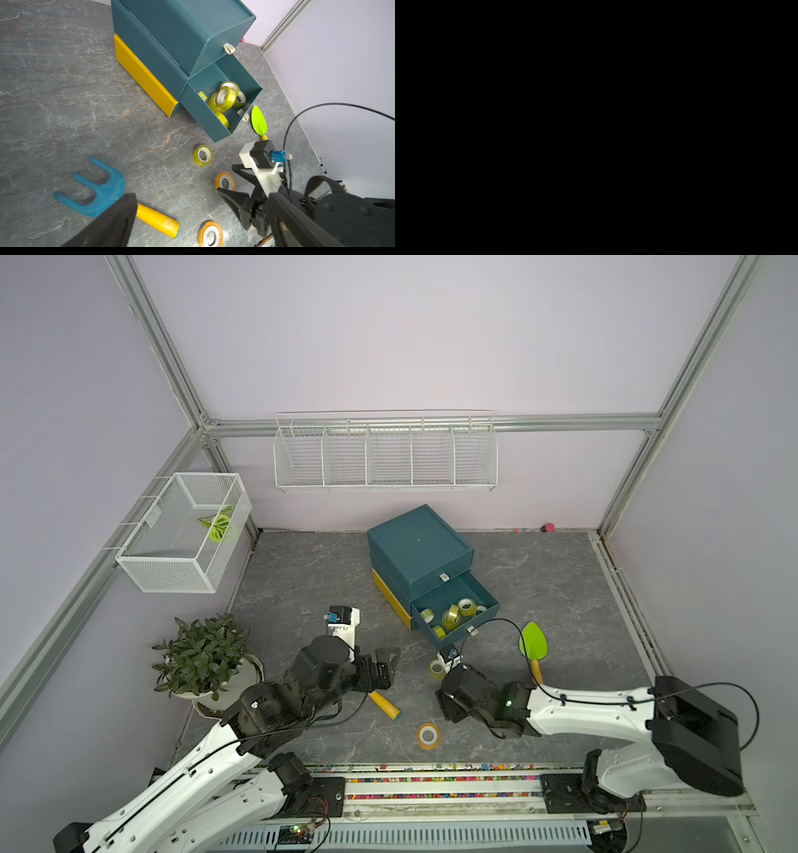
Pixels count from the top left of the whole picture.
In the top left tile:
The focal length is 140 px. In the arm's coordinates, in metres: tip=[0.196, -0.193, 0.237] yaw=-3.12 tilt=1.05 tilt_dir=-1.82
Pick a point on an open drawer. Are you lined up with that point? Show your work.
Open drawer: pixel (201, 113)
Going straight down, the gripper lands at: (150, 203)
Gap right in the picture ≈ 0.057 m
Gap up in the picture ≈ 0.148 m
Picture right, in the arm's axes = (cos(yaw), sin(yaw)) = (cos(-3.12), sin(-3.12)) = (-1.000, -0.022)
Picture up, in the arm's axes = (-sin(yaw), cos(yaw)) = (0.022, -1.000)
Move = gap right × picture right + gap up × picture up = 0.057 × (-1.000, -0.022) + 0.148 × (0.022, -1.000) = (-0.054, -0.149) m
New position = tip + move = (0.196, -0.193) + (-0.054, -0.149) = (0.142, -0.342) m
Distance to move = √((-0.054)² + (-0.149)²) = 0.158 m
Lined up (within 0.02 m)? 0.158 ≥ 0.02, so no
